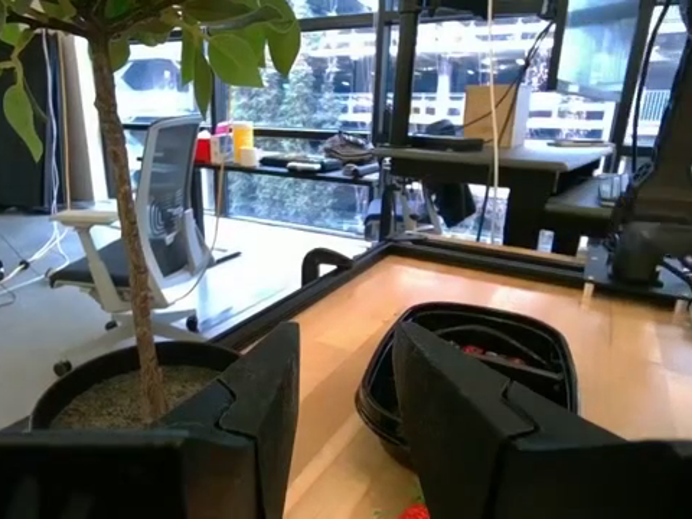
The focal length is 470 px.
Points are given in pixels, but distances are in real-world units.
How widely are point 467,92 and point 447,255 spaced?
0.634m

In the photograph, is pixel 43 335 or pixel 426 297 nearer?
pixel 426 297

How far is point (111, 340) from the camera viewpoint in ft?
7.054

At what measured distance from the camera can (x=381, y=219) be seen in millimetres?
2452

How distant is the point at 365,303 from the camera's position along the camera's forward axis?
0.617 meters

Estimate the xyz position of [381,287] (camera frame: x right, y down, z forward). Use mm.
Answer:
(49, 40, 671)

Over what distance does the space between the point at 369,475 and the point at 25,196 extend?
4.674 m

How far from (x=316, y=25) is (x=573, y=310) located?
335.1cm

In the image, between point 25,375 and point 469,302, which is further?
point 25,375

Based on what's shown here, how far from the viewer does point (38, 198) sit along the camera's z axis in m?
3.926

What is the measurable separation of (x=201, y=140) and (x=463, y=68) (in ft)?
5.966

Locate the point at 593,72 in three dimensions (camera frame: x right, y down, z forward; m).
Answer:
(0.598, -0.454, 1.185)

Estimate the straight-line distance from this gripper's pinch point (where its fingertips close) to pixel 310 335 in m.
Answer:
0.420

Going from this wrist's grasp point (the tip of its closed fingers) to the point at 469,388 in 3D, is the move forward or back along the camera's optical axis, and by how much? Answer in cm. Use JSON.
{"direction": "back", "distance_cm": 3.7}

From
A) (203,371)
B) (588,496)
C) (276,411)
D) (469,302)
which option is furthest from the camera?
(469,302)

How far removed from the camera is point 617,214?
67.2 centimetres

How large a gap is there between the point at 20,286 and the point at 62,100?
1.863m

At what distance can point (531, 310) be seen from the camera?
0.623 metres

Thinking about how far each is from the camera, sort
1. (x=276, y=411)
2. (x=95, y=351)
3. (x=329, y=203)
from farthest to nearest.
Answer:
(x=329, y=203), (x=95, y=351), (x=276, y=411)

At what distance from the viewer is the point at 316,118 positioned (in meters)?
3.551

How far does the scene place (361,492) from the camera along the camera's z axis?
0.311 metres

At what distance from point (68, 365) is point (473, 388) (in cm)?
228.6

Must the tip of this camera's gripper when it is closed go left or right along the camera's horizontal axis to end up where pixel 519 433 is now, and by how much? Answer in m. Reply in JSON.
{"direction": "right", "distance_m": 0.021}

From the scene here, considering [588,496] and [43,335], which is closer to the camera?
[588,496]

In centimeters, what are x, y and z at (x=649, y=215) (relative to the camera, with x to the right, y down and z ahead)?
(38.2, -5.5, 62.0)

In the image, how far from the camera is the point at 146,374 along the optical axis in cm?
22.8

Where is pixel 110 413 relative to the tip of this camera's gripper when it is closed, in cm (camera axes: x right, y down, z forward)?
(-13.7, 6.9, 14.7)
